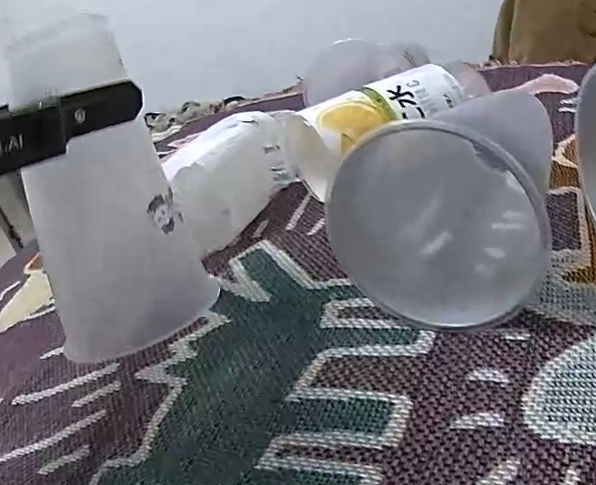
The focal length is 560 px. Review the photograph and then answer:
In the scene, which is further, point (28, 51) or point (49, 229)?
point (49, 229)

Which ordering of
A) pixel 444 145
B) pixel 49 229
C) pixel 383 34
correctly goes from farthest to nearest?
pixel 383 34 → pixel 49 229 → pixel 444 145

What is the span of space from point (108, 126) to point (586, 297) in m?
0.205

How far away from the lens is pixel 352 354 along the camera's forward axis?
0.222m

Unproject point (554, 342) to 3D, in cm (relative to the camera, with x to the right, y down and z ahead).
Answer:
(9.6, 3.5, 18.9)

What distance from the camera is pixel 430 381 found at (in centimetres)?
19.4

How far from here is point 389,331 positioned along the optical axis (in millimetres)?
228

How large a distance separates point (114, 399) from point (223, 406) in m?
0.069

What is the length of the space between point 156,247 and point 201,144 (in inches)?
4.84

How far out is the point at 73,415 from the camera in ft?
0.839

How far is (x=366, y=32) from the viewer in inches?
70.79

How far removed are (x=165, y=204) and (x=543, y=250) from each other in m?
0.161

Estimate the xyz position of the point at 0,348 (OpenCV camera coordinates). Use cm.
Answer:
(-22.1, 6.3, 36.2)

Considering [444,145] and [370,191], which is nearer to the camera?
[444,145]

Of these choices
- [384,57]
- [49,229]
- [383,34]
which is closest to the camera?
[49,229]

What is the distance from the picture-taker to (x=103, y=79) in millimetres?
229

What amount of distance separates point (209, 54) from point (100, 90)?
201.8cm

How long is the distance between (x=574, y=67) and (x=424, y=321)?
1.368 feet

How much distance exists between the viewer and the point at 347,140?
0.320 meters

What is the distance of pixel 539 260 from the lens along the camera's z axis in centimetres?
18.1

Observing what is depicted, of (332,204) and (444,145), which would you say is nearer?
(444,145)

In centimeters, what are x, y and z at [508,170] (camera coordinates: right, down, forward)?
(6.8, -2.6, 17.4)

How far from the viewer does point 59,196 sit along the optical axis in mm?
227
